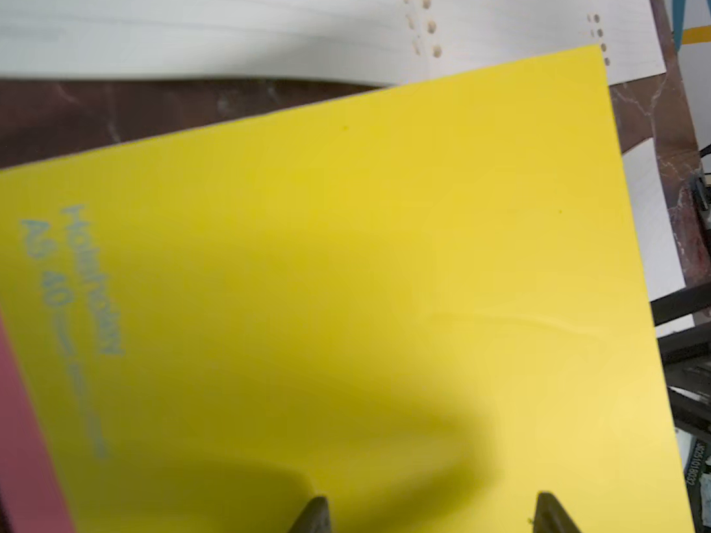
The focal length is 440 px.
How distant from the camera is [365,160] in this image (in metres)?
0.097

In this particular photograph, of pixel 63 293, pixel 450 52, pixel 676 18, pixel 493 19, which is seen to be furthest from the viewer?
pixel 676 18

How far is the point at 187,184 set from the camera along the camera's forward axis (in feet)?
0.302

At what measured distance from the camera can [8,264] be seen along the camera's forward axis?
0.091 meters

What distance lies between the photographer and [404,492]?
0.324 feet

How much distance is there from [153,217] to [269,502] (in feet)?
0.194

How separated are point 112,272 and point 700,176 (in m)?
0.536

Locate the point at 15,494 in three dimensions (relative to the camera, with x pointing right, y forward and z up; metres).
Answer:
(-0.062, 0.095, -0.040)

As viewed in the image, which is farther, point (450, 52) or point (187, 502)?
point (450, 52)

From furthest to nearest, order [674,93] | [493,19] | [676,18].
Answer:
[676,18], [674,93], [493,19]

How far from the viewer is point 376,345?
0.098 m

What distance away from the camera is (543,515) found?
0.268 feet

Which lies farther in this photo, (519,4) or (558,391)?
(519,4)

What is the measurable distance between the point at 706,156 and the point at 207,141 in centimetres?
60.7

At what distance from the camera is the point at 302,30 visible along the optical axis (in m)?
0.144

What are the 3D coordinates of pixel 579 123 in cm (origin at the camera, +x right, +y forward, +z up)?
(5.6, 10.0, 3.3)

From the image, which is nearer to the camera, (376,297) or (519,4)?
(376,297)

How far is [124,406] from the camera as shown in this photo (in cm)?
9.4

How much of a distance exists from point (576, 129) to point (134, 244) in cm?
10.0

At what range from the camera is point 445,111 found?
0.098 m

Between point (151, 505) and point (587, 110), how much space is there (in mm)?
126

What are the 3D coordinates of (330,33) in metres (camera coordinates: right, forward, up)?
(-0.007, 0.150, 0.074)

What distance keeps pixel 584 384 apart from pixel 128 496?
0.335 feet
